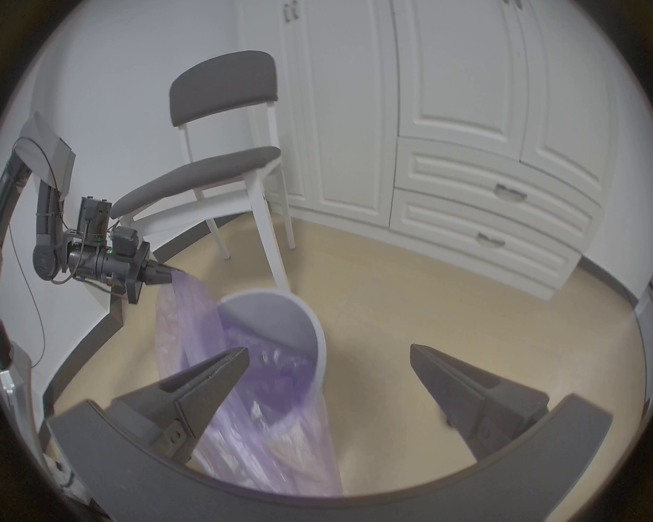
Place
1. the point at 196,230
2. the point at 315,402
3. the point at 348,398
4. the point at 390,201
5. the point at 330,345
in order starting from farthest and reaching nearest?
the point at 196,230 > the point at 390,201 > the point at 330,345 > the point at 348,398 > the point at 315,402

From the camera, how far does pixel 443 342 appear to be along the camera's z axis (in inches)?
16.24

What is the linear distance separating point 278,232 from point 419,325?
2.608 feet

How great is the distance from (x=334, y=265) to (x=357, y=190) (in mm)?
329

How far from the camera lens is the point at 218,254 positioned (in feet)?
2.67

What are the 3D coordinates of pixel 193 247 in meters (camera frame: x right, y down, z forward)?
(-0.793, -0.083, 0.892)

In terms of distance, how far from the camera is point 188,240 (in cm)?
92.3

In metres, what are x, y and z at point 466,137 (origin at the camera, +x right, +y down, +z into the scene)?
(0.415, -0.370, 0.369)

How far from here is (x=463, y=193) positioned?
470 millimetres

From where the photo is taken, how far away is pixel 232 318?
298 mm

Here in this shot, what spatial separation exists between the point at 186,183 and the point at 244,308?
239 mm

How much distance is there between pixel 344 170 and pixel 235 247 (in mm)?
646

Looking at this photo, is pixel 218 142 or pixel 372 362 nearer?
pixel 372 362

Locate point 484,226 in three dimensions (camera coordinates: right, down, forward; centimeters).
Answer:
(54.7, -12.3, 47.9)

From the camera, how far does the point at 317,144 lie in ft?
2.21

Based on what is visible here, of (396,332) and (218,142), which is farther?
(218,142)

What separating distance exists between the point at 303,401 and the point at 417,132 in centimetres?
70.6

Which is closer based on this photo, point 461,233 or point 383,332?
point 383,332

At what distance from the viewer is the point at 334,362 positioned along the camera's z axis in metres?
0.41

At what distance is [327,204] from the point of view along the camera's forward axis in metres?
0.84

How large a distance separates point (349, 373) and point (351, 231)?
0.65 metres

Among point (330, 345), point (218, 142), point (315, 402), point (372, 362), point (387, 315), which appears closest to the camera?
point (315, 402)

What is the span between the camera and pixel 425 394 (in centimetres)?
31.8
